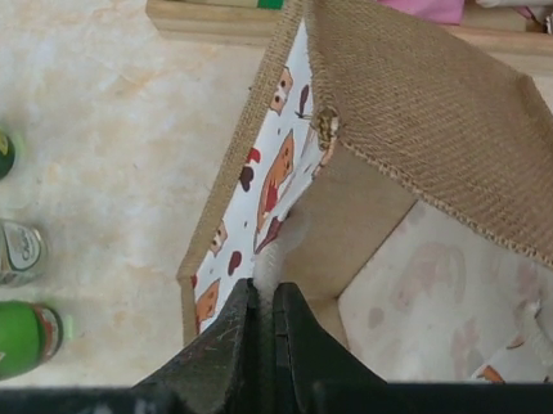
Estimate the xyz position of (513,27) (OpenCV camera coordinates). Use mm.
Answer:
(228, -172, 477)

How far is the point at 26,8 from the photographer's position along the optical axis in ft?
1.844

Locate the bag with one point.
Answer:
[450,115]

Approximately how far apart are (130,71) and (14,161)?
155 millimetres

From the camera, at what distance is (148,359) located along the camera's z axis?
0.484 metres

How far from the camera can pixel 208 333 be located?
9.3 centimetres

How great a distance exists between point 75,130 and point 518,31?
0.456m

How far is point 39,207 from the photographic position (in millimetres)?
523

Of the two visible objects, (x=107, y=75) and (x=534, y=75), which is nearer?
(x=534, y=75)

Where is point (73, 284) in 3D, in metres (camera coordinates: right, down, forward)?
(-0.203, 0.078, 0.505)

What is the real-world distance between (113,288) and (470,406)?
503mm

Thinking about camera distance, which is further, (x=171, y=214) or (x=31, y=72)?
(x=31, y=72)

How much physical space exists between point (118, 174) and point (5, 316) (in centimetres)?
17.1

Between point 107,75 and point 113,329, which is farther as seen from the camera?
point 107,75

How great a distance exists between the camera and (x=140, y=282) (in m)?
0.497

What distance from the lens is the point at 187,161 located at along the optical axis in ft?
1.673

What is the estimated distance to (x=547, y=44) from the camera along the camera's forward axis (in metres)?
0.430

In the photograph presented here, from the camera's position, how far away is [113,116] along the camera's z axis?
0.528 m
